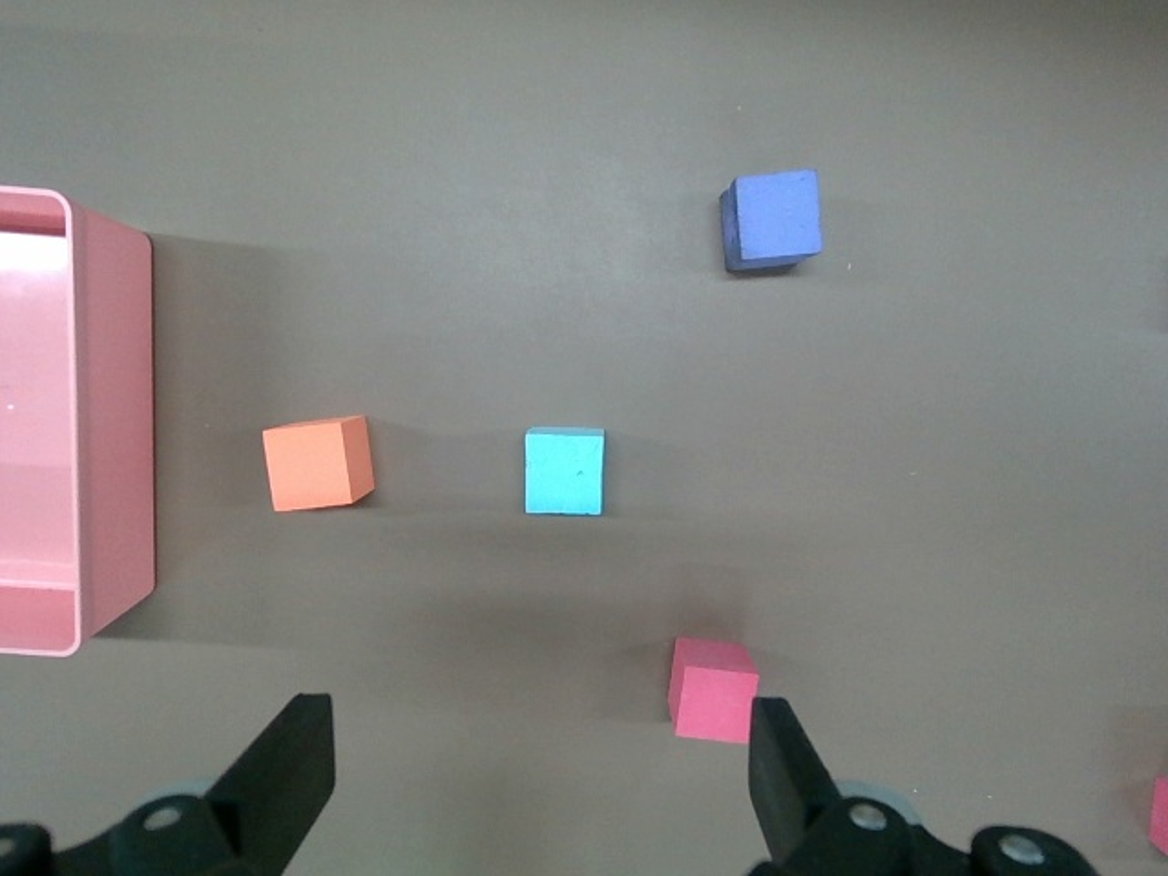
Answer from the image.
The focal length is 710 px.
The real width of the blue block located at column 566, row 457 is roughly 5.6 cm.
